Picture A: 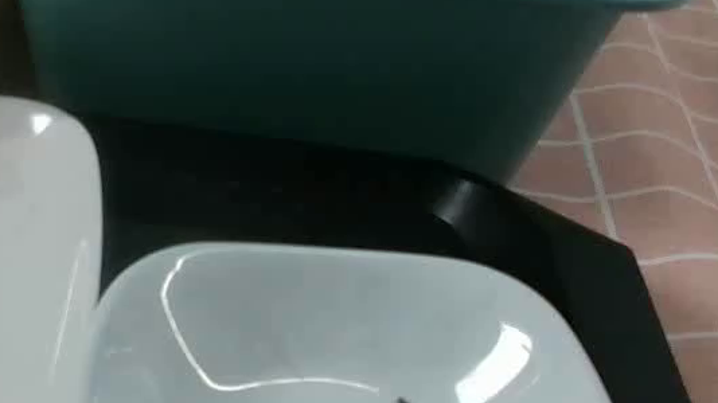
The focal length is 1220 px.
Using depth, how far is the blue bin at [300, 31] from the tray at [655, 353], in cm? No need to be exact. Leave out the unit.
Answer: 14
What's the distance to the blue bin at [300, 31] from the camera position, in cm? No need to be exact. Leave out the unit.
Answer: 37
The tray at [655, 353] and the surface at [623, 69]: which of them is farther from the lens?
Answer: surface at [623, 69]
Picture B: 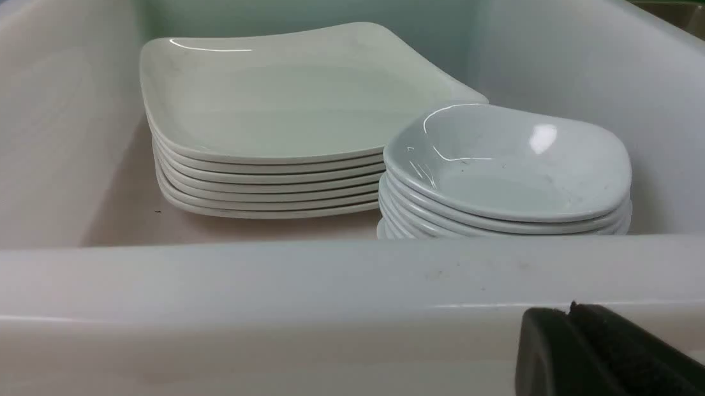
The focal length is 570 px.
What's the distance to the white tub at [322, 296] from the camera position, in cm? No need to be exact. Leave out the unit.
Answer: 14
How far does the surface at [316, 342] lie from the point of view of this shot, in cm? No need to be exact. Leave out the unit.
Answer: 14
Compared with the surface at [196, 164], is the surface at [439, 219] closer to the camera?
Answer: Yes
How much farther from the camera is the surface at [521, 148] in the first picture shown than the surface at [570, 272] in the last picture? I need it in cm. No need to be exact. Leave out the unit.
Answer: 26
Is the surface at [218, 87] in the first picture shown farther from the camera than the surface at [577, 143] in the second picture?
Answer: Yes
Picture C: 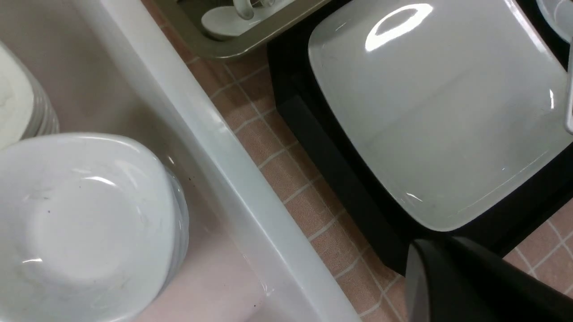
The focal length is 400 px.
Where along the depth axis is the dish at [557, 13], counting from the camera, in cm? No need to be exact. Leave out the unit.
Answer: 44
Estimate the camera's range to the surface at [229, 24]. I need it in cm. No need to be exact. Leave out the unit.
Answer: 34
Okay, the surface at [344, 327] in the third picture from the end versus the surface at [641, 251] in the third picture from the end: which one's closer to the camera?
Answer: surface at [344, 327] in the third picture from the end
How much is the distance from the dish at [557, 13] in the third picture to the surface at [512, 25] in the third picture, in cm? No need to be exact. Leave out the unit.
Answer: 6
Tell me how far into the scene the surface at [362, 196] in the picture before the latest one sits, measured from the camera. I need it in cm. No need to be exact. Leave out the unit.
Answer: 38
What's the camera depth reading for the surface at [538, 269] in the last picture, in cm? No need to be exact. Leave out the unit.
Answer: 40
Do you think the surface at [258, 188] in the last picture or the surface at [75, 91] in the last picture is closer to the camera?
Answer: surface at [258, 188] in the last picture
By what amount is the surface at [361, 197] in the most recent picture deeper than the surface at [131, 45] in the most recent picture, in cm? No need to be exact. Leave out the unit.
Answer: 14
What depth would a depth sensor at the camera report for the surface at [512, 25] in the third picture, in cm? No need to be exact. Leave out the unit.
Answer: 43
